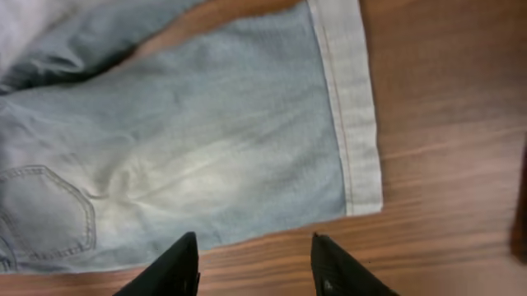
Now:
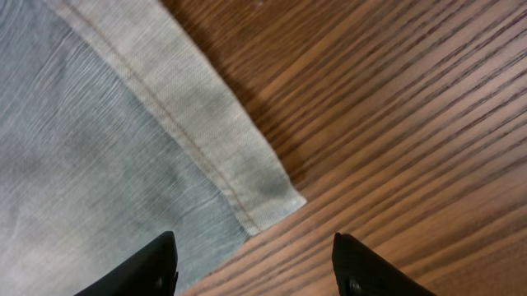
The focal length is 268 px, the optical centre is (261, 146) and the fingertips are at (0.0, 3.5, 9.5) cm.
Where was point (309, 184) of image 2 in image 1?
[388, 201]
